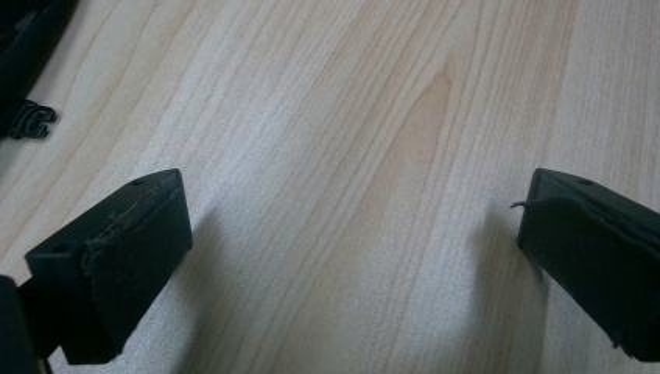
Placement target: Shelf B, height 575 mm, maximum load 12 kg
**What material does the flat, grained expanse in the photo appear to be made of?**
Wood or wood-effect laminate

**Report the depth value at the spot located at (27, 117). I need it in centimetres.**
10.7

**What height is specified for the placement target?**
The specified height is 575 mm.

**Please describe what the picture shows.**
The picture shows two dark gripper jaws above a light wood-grained surface, with a dark object partly visible in the upper left corner.

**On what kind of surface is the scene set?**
The scene is set on a pale surface with a visible wood grain.

